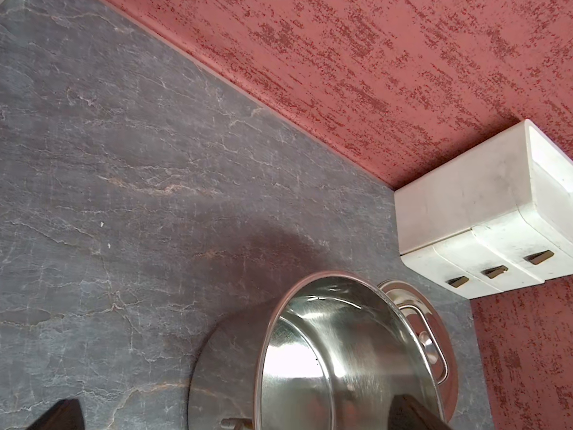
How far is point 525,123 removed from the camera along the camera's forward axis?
2.231ft

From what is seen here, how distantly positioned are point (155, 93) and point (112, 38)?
110mm

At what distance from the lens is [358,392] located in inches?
18.83

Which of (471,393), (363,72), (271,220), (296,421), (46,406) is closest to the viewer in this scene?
(46,406)

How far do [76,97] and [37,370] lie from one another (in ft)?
1.129

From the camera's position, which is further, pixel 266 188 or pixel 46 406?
pixel 266 188

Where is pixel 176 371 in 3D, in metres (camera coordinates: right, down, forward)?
(-0.138, 0.183, 0.375)

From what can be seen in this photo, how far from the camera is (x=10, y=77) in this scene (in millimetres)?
378

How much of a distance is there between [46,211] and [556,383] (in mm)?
1009

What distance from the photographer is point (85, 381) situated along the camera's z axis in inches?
12.24

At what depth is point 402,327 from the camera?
0.422 meters

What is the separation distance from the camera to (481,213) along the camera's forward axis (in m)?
0.670

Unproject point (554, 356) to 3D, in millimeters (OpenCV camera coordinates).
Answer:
(571, 291, 787)

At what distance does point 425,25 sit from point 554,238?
0.419 meters

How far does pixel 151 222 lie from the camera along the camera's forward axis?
0.429 metres

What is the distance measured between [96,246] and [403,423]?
15.31 inches

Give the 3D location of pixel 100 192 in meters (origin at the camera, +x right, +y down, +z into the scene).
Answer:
(-0.251, -0.028, 0.398)

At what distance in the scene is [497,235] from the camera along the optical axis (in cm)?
66.3

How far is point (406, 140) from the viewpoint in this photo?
79.1 centimetres

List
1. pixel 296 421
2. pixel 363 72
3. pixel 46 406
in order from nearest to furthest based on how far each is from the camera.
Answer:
pixel 46 406 → pixel 296 421 → pixel 363 72

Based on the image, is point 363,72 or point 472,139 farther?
point 472,139

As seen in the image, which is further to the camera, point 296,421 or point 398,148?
point 398,148

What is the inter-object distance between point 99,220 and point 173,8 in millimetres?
403
